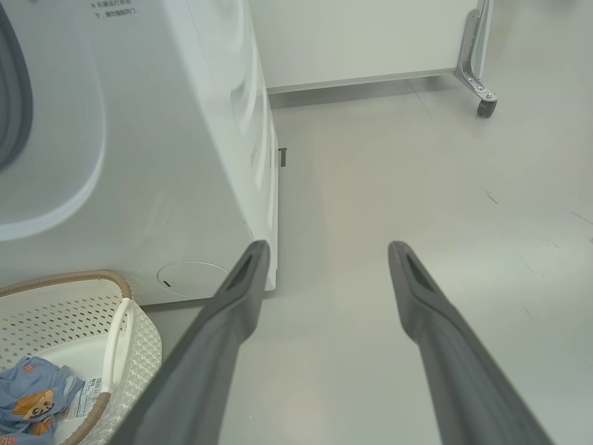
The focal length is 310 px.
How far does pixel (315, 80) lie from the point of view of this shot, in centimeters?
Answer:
approx. 86.6 cm
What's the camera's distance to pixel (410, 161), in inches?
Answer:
approx. 28.2 in
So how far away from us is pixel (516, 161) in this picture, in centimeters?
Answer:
approx. 67.9 cm
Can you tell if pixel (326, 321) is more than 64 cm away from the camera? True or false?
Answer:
false
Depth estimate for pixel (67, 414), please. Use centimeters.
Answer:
approx. 42.4 cm
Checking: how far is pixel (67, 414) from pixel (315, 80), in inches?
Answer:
approx. 35.0 in
